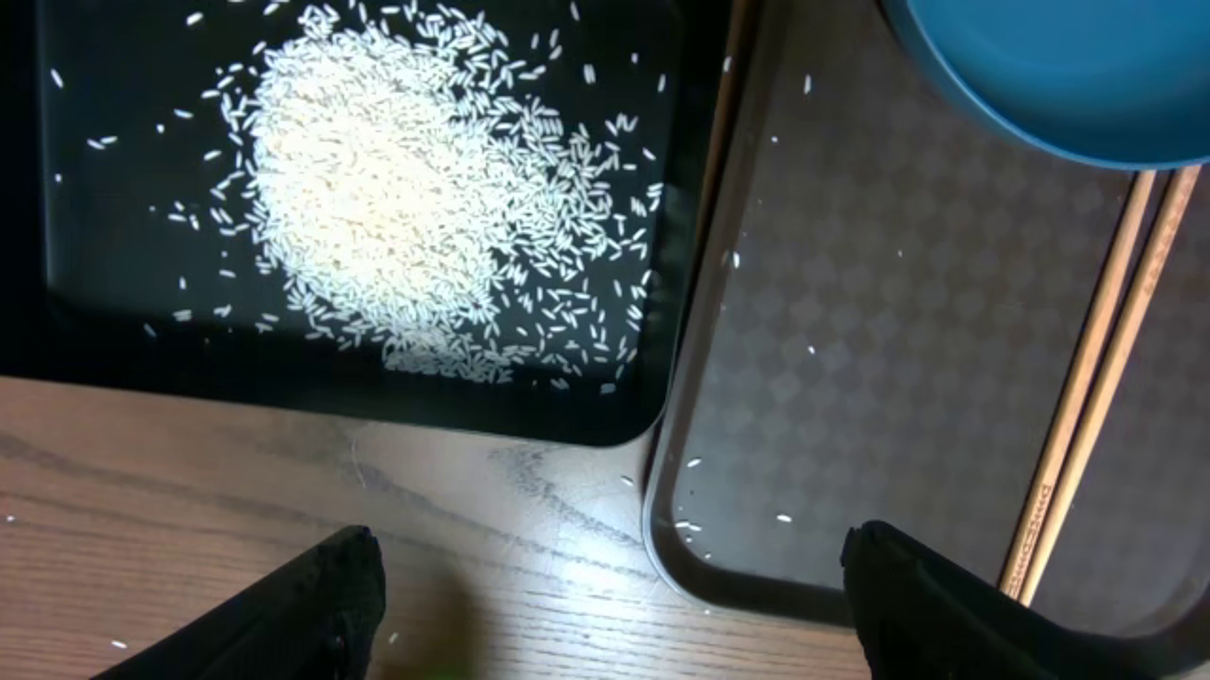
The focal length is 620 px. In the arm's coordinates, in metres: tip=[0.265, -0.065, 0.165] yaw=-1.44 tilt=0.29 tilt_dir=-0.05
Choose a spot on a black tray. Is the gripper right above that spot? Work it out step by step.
Black tray: pixel (880, 339)
Going straight down, the gripper lands at: (585, 350)
Error right in the picture ≈ 0.130 m
Error up in the picture ≈ 0.005 m
Picture right, in the arm's axes = (cos(yaw), sin(yaw)) = (cos(-1.44), sin(-1.44)) = (0.130, -0.991)
Picture up, in the arm's axes = (-sin(yaw), cos(yaw)) = (0.991, 0.130)
Move = error right * picture right + error up * picture up = 0.130 * (0.130, -0.991) + 0.005 * (0.991, 0.130) = (0.022, -0.128) m
Target = tip + move = (0.265, -0.065) + (0.022, -0.128) = (0.287, -0.193) m
Length of the move = sqrt(0.022^2 + (-0.128)^2) = 0.130 m
Lined up (within 0.02 m)? 0.130 >= 0.02, so no
